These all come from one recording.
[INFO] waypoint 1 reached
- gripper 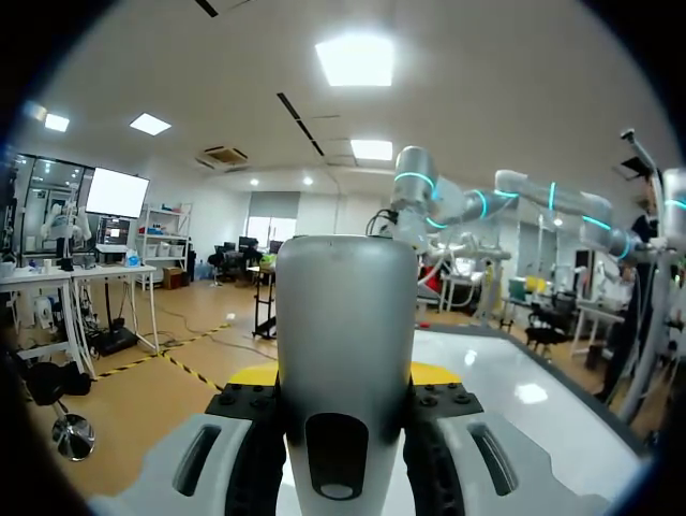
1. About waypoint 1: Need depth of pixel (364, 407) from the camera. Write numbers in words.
Seven centimetres
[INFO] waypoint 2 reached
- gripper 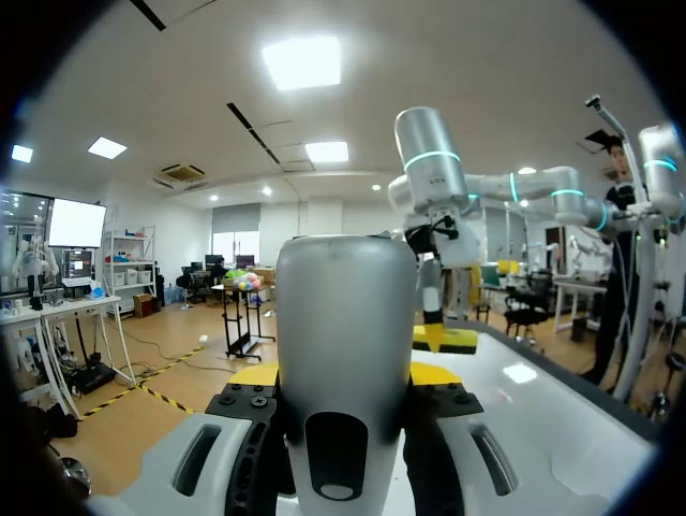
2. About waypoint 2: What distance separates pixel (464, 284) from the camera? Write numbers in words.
Two hundred seventeen centimetres
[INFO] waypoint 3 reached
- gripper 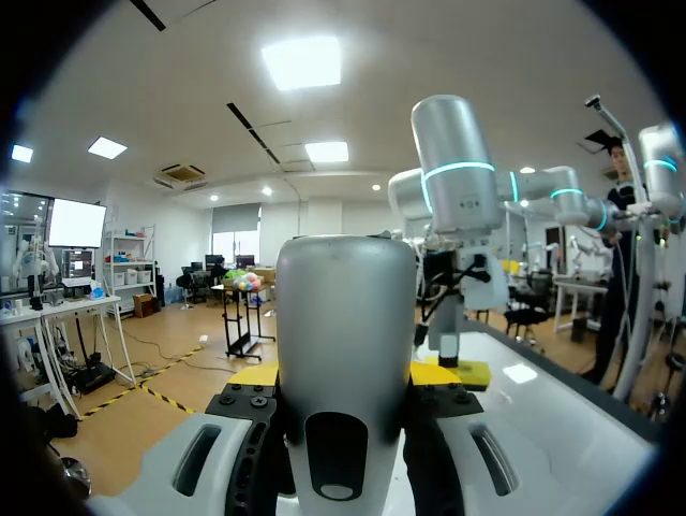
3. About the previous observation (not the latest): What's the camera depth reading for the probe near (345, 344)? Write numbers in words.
Seven centimetres
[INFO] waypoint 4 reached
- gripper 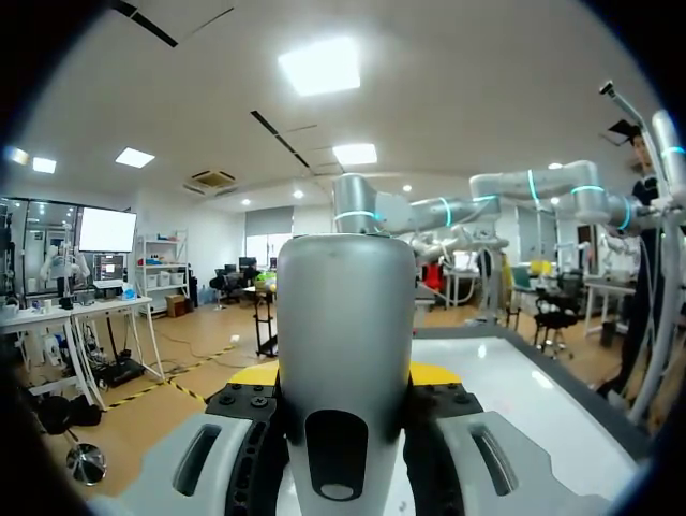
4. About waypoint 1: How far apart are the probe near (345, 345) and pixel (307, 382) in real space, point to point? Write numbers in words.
Two centimetres
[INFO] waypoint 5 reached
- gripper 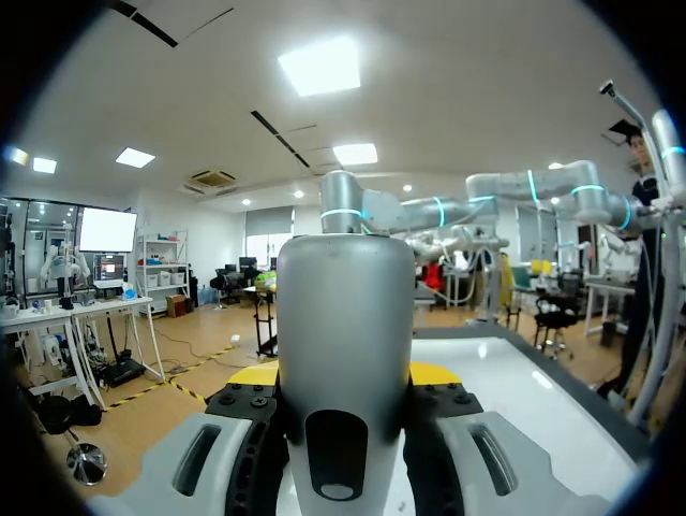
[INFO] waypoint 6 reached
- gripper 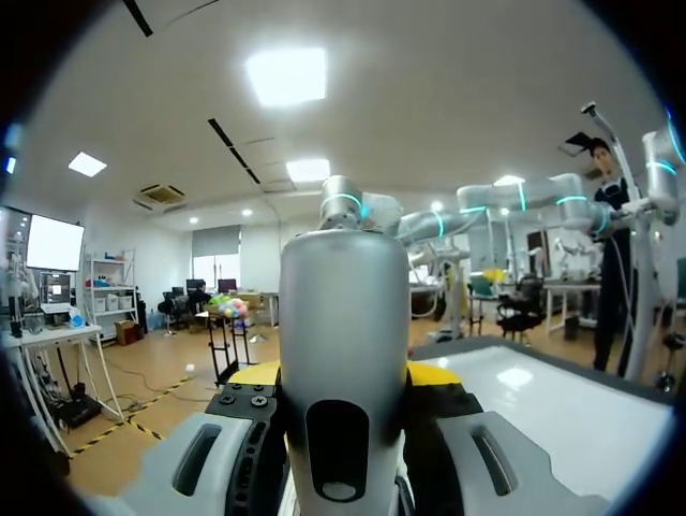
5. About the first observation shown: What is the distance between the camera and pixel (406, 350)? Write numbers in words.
Eight centimetres
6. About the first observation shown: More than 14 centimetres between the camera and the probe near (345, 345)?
No
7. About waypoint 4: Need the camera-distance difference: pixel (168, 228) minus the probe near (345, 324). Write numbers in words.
Three hundred fifty-six centimetres
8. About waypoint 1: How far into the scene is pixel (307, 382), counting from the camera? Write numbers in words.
Seven centimetres
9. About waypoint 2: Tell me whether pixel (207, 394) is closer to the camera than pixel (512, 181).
No
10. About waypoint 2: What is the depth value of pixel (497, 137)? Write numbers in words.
Two hundred twenty centimetres
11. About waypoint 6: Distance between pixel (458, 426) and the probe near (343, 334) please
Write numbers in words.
Five centimetres
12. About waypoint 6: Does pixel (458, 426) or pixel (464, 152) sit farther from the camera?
Pixel (464, 152)
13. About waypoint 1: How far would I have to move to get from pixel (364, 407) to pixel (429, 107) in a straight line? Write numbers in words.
Two hundred sixty-six centimetres
